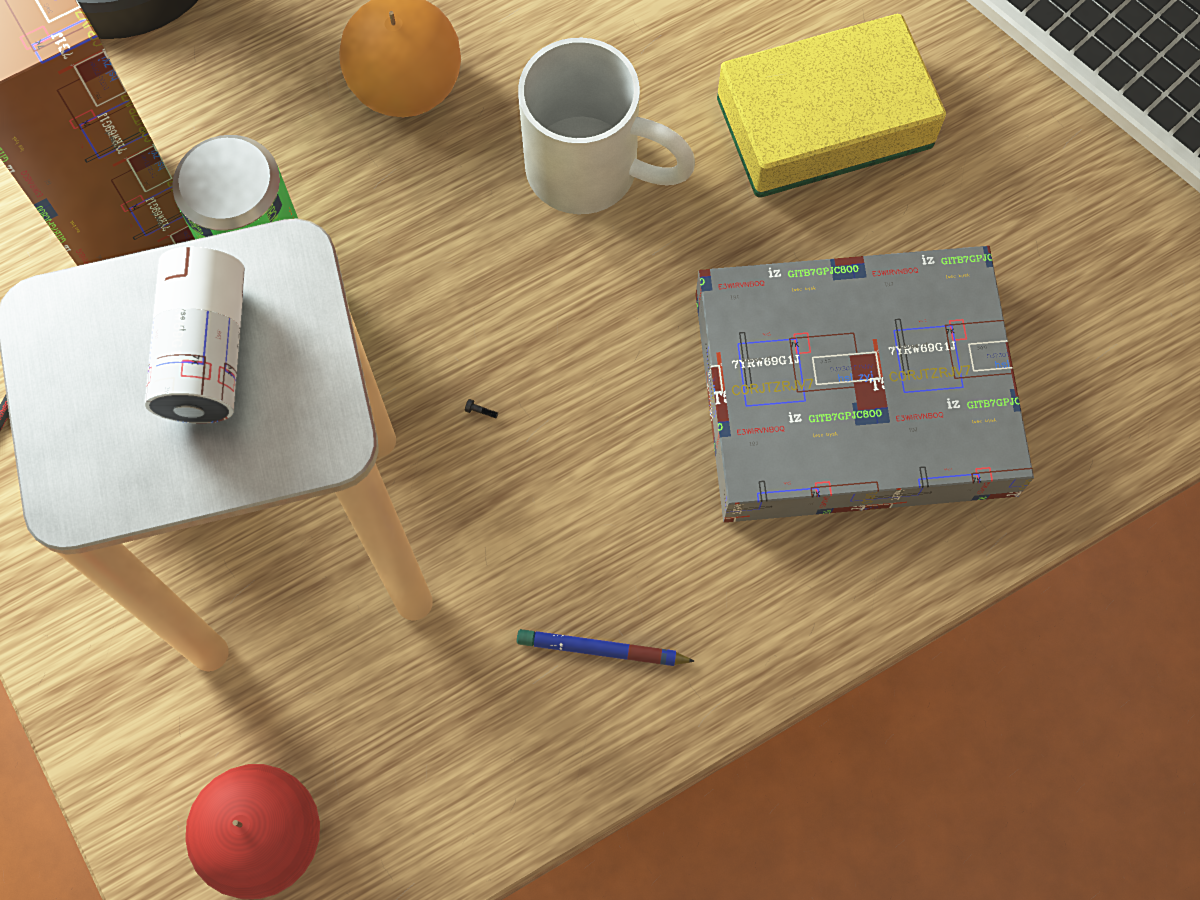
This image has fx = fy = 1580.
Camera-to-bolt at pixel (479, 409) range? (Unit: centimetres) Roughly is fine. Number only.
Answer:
88
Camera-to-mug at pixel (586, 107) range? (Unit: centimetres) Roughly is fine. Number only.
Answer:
93
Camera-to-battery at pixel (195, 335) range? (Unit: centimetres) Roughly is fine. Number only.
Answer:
60
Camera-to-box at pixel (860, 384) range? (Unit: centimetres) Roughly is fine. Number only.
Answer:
85
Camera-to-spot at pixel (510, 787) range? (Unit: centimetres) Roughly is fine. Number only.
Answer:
81
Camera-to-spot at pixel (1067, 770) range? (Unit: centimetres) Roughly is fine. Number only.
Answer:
174
